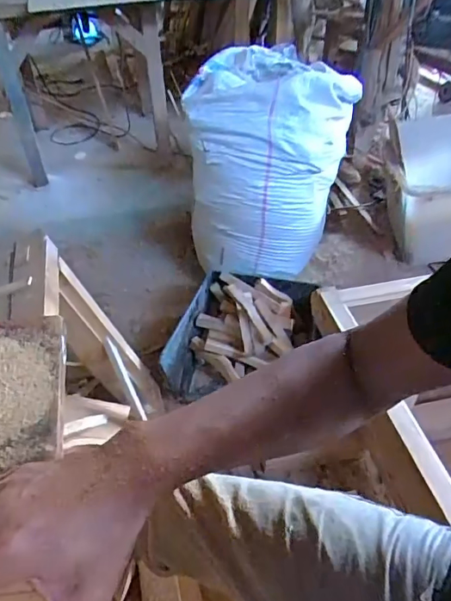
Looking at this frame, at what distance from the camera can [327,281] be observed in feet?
5.725

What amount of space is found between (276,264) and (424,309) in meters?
1.262

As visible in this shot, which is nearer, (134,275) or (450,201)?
(450,201)

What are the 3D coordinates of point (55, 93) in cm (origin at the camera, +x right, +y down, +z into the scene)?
(-91.8, -111.8, 259.8)

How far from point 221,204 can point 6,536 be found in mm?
1218

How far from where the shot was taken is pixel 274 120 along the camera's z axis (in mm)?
1263

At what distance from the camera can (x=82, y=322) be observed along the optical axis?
1.179m

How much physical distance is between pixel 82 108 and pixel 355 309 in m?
1.974

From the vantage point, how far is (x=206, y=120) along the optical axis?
132.1 centimetres

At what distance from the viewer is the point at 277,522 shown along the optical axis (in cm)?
57.7

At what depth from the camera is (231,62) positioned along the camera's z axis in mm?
1333

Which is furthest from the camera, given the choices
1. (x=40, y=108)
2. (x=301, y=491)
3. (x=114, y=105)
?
(x=114, y=105)

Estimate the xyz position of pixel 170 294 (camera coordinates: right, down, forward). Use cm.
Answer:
(-22.0, -2.3, 193.6)

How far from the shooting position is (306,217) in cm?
150.4

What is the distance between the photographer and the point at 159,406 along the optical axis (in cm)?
134.9

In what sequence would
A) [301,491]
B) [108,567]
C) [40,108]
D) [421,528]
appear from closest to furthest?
[108,567]
[421,528]
[301,491]
[40,108]

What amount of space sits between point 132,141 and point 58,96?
56.8 centimetres

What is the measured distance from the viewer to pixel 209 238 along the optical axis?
1569 millimetres

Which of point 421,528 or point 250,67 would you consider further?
point 250,67

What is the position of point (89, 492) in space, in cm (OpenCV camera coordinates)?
(-8.8, 12.5, 31.3)

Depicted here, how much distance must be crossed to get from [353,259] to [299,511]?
136.5 cm

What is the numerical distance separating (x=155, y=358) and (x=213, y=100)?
780 millimetres
